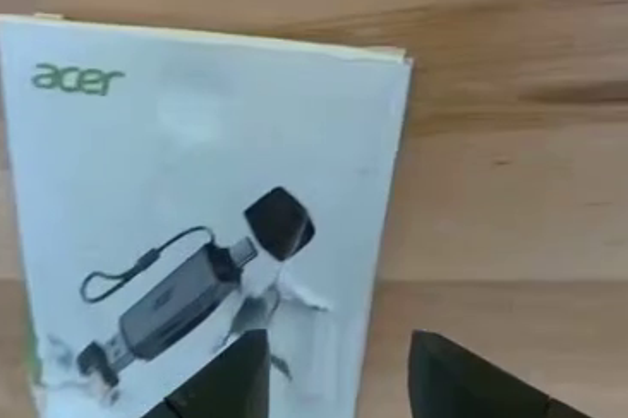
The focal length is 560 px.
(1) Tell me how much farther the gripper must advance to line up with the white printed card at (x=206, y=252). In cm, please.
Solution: Around 3 centimeters forward.
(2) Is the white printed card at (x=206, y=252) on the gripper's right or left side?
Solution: My answer: left.
